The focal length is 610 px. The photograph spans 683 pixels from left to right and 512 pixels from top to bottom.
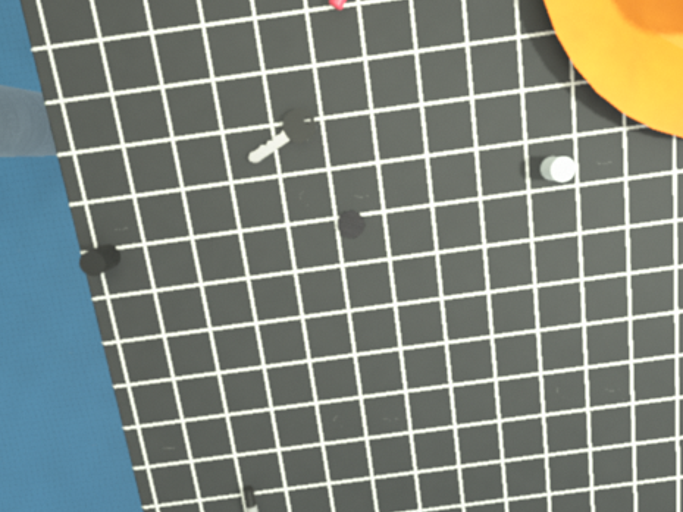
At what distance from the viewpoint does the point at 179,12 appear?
38.2 centimetres

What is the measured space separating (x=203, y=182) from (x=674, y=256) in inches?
12.59

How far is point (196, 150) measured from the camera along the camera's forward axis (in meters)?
0.396

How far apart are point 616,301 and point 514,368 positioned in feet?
0.273

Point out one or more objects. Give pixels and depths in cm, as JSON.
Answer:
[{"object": "cap", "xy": [99, 260], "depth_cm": 38.1}, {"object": "coin", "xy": [350, 225], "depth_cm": 40.2}, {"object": "key", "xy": [290, 132], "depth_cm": 39.0}]

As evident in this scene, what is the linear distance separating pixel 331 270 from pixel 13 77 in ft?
3.094

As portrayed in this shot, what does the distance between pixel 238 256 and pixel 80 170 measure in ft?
0.376

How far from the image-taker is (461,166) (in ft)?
1.304

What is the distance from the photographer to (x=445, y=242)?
40.6cm

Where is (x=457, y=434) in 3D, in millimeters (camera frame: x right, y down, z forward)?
(84, 130, 430)

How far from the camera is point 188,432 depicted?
0.430 meters

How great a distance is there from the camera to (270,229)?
0.405m

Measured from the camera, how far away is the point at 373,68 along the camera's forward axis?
1.270 feet

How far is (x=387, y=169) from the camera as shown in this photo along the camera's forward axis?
1.305 feet

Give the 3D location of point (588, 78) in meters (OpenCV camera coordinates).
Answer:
(0.149, -0.107, 0.370)
